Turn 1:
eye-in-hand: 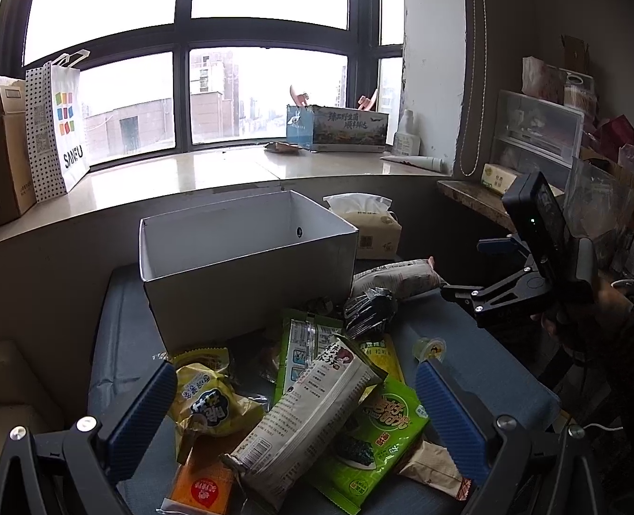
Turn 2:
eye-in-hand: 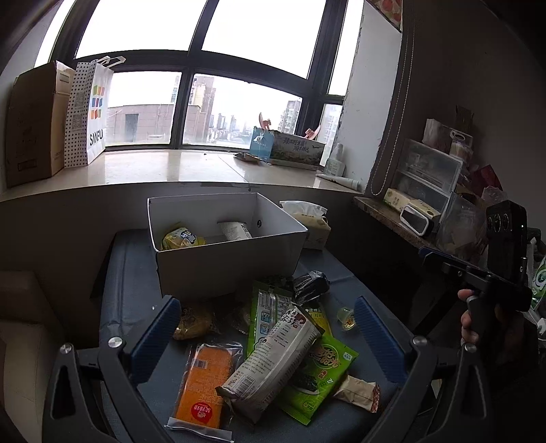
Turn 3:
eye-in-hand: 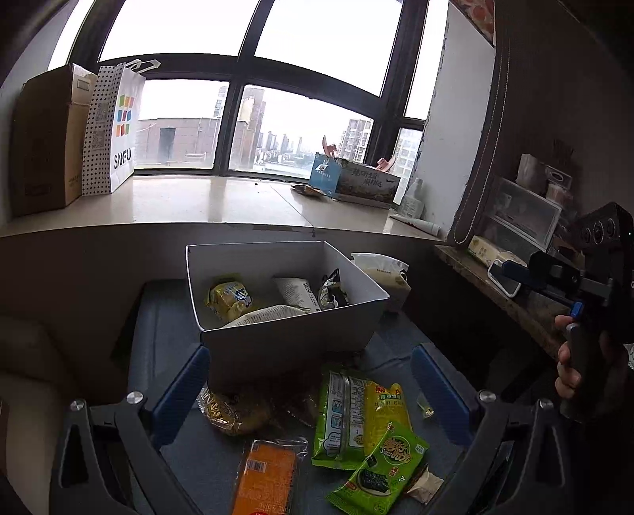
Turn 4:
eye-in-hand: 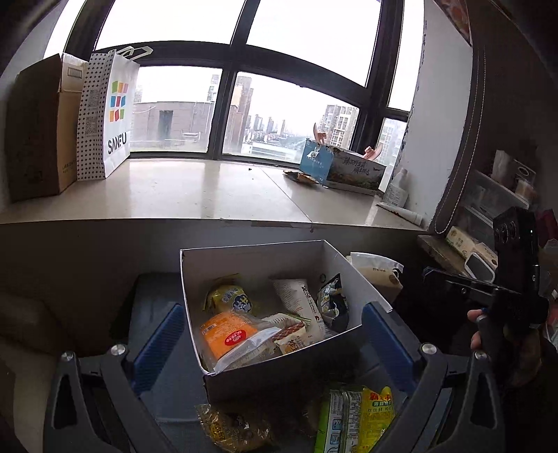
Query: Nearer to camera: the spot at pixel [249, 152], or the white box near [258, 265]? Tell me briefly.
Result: The white box near [258, 265] is the nearer one.
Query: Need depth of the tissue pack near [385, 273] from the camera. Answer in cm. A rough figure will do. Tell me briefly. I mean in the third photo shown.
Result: About 54 cm.
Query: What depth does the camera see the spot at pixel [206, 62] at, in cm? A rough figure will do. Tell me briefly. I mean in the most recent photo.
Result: I'd estimate 60 cm.
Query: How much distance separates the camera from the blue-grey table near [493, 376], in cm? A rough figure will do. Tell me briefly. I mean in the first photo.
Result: I'd say 33 cm.
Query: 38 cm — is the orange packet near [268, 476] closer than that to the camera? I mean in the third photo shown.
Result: yes
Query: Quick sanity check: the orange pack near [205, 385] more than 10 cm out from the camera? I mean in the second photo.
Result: yes
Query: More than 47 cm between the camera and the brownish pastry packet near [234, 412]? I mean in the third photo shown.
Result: no
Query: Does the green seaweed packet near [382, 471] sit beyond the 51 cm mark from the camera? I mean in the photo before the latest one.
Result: no
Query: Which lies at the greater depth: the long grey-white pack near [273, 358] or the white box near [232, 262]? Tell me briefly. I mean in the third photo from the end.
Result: The white box is further.
